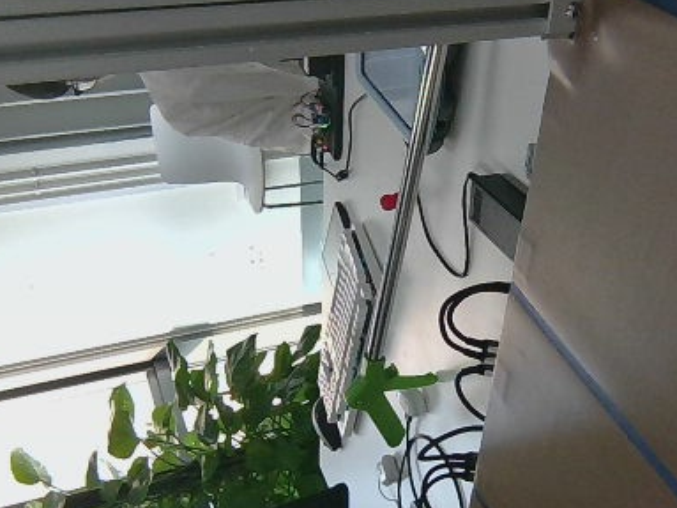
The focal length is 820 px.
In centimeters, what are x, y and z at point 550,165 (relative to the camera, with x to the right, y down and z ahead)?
(14.0, -5.8, 53.9)

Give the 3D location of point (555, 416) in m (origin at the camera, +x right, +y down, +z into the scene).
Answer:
(0.160, 0.119, 0.588)

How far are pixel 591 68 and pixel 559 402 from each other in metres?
0.24

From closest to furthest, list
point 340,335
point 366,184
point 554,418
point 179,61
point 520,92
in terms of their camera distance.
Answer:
point 179,61 → point 554,418 → point 520,92 → point 366,184 → point 340,335

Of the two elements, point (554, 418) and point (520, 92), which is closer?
point (554, 418)

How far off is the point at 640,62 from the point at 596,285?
0.14 meters

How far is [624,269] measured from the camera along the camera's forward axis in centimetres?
48.1

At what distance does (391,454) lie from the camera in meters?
1.23

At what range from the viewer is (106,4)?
38.4 cm

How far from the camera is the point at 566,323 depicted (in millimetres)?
551

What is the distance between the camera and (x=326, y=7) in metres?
0.42

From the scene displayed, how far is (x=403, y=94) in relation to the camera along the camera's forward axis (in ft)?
2.90

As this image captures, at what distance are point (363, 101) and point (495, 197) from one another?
403 mm

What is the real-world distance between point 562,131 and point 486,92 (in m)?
0.25

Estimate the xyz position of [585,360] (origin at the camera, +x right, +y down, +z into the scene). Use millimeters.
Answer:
(166, 71, 537)

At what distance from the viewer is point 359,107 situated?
3.618 feet

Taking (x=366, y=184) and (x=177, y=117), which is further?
(x=177, y=117)

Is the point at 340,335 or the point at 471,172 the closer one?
the point at 471,172

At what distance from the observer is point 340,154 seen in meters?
1.21

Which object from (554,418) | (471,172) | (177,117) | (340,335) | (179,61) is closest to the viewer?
(179,61)

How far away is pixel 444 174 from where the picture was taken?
2.886 feet

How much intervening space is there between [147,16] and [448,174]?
0.52 m

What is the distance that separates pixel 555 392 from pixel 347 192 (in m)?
0.68
